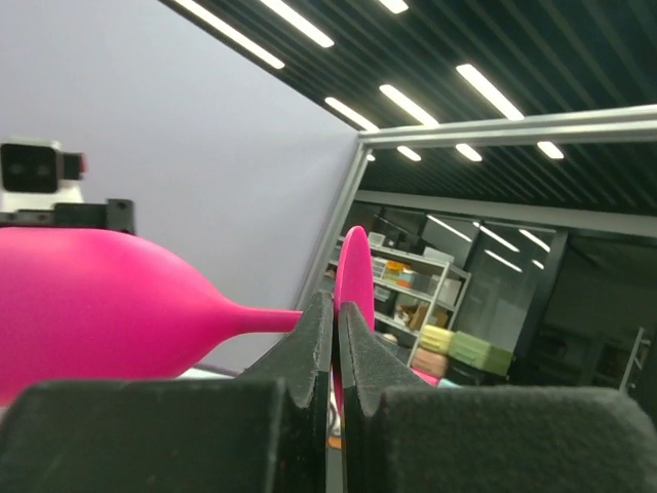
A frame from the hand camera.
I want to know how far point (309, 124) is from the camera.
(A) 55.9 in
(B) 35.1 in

B

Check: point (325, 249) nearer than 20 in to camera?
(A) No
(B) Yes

A

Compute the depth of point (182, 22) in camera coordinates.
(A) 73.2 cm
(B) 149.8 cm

A

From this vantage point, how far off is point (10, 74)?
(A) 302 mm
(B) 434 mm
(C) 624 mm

C

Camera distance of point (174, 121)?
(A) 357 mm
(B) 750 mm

B

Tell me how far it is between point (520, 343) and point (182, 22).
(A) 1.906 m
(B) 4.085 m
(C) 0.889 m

B

